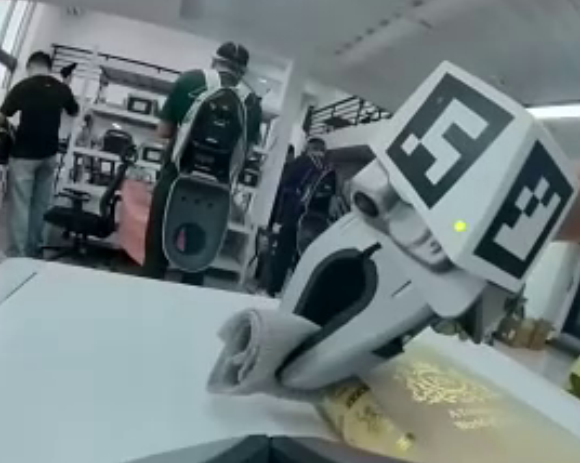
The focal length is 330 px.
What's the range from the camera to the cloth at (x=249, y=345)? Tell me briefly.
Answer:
0.175 metres, roughly.
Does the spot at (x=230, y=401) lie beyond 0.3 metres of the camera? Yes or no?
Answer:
no
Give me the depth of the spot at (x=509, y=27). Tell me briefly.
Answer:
The spot at (x=509, y=27) sits about 2.336 metres away.
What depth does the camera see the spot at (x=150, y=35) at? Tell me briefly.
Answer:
It's about 6.326 metres away.
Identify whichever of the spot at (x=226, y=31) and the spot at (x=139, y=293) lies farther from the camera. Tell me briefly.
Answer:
The spot at (x=226, y=31), I'd say.
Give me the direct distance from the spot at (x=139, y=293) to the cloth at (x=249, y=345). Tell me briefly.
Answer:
I get 0.251 metres.
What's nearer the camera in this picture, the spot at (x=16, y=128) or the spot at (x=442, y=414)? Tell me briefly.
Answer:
Going with the spot at (x=442, y=414).
